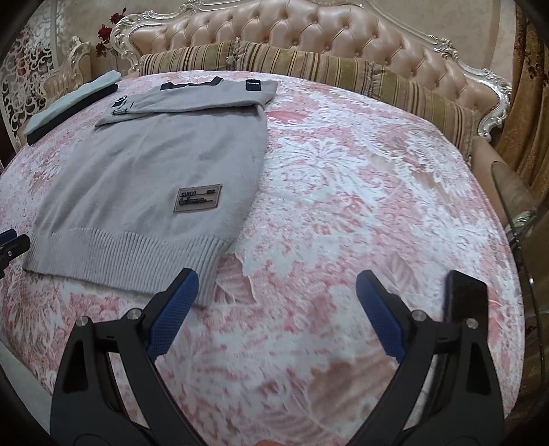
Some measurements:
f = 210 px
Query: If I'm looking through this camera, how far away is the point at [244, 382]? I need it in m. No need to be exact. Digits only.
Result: 0.10
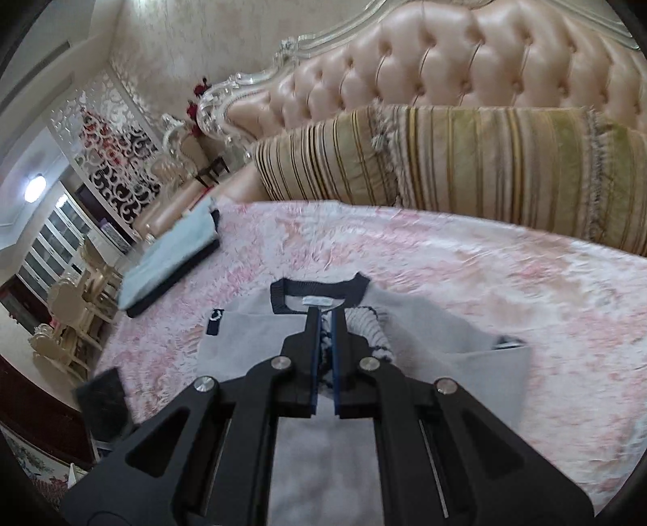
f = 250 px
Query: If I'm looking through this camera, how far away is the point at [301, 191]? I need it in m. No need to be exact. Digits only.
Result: 0.80
